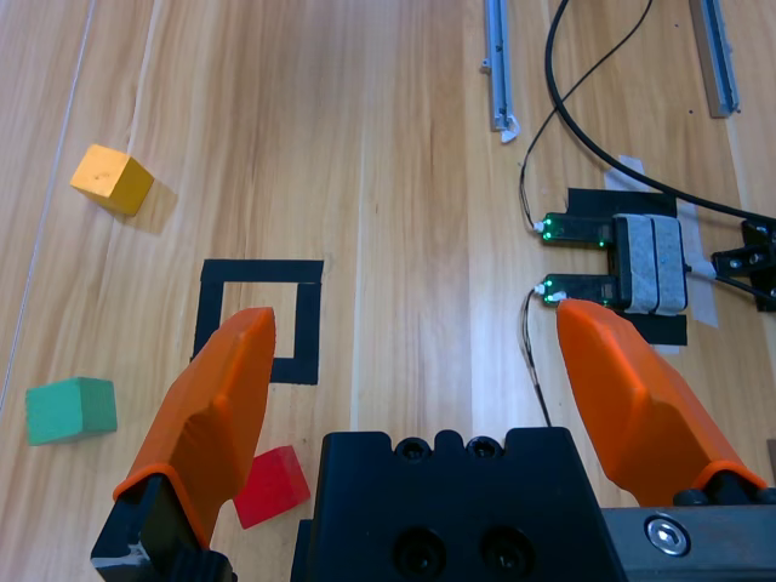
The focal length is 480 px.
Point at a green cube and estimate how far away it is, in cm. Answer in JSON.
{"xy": [70, 410], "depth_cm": 33.4}
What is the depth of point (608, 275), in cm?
36.5
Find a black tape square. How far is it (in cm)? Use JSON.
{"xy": [308, 325], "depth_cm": 38.3}
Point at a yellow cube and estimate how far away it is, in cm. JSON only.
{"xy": [112, 178], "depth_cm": 38.5}
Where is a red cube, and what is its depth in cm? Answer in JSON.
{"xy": [272, 485], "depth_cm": 31.4}
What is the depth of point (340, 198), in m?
0.410
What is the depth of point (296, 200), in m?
0.412
